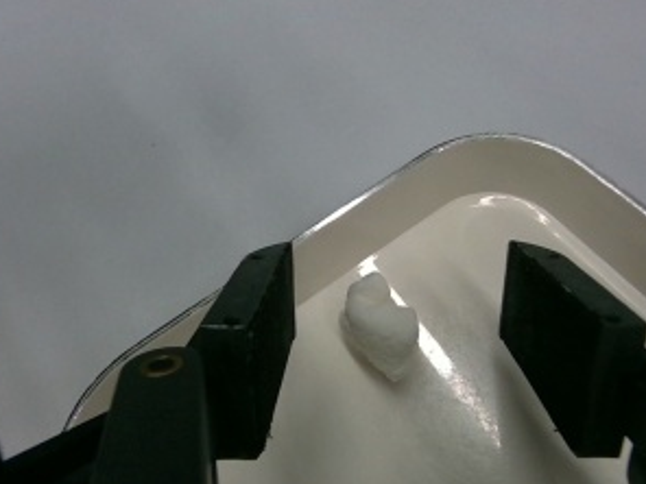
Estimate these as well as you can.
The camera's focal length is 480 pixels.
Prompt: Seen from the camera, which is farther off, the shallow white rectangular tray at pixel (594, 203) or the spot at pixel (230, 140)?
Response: The spot at pixel (230, 140).

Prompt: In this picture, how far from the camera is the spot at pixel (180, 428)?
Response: 2.1 inches.

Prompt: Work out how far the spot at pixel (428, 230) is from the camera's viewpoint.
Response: 5.4 inches.

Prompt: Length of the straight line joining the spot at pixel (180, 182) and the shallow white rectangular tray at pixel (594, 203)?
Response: 5.1 inches.

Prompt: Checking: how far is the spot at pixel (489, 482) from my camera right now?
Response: 4.0 inches.

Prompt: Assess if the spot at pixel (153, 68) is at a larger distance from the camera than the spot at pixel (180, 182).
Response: Yes.

